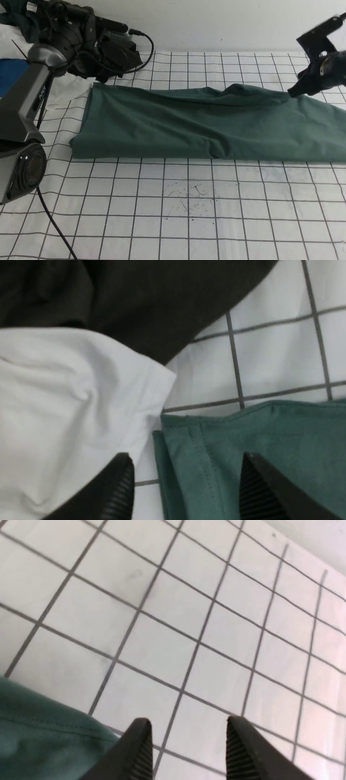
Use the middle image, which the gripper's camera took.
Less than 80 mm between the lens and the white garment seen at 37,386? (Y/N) N
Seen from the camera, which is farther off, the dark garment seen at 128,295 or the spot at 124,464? the dark garment seen at 128,295
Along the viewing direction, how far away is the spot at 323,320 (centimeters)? 18.1 cm
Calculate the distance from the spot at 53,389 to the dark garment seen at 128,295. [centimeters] 6.2 cm
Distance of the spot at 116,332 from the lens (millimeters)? 174 mm
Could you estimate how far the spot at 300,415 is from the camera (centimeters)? 18.1 cm
